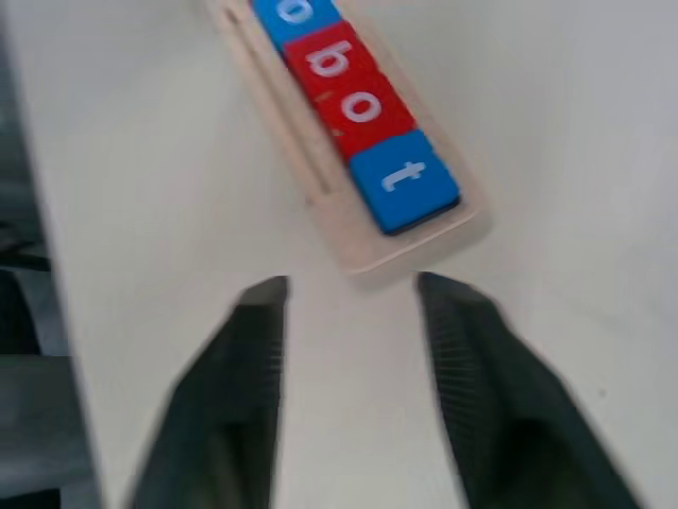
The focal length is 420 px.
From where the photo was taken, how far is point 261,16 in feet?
0.616

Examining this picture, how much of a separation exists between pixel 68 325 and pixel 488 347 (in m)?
0.164

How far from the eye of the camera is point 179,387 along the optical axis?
6.7 cm

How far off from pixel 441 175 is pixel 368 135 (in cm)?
3.2

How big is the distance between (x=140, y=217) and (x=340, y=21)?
121mm

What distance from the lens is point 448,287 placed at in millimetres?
85

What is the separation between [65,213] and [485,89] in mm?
190

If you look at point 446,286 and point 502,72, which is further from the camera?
point 502,72

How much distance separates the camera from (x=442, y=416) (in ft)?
0.273

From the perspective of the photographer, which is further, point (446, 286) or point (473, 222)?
point (473, 222)

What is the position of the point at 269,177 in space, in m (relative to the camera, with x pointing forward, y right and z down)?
(0.171, -0.026, -0.031)

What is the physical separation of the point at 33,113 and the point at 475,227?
0.217m

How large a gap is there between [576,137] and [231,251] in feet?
0.474

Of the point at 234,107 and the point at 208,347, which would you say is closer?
the point at 208,347

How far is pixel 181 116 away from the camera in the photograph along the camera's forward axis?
192mm

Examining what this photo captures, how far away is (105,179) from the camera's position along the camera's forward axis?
0.188 m

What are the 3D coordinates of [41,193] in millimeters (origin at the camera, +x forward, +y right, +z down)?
(190, -133, -28)

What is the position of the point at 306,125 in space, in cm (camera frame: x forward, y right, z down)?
(17.2, -1.1, -5.3)

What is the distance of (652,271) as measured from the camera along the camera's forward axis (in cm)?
14.2

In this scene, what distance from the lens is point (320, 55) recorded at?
0.174 meters

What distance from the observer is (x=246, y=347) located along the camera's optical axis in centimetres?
7.1
